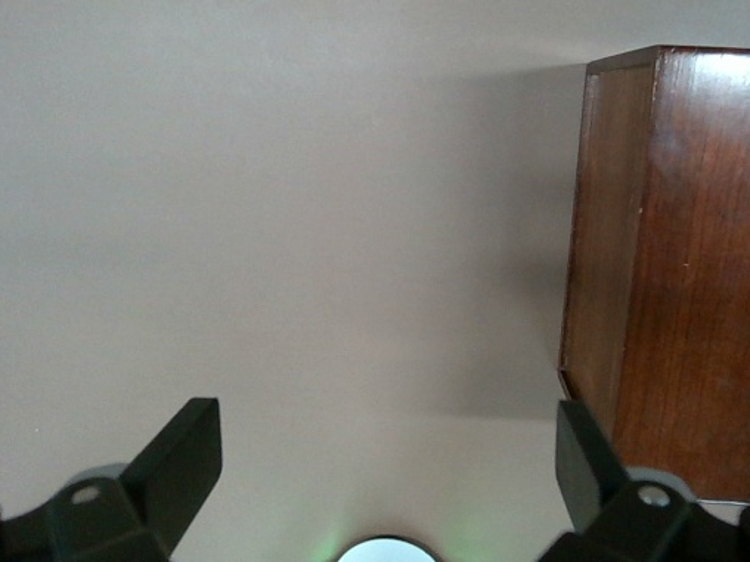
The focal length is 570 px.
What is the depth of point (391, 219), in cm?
63.1
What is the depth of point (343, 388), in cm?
67.3
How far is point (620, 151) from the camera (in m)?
0.460
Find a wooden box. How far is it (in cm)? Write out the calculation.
Location: (746, 281)
Endpoints: (722, 497), (739, 51)
Size in the image = sqrt((739 - 722)^2 + (497 - 51)^2) = 446 px
Physical size: about 33.7 cm
Depth = focal length * physical size / size in the image = 570 * 33.7 / 446 = 43.1 cm
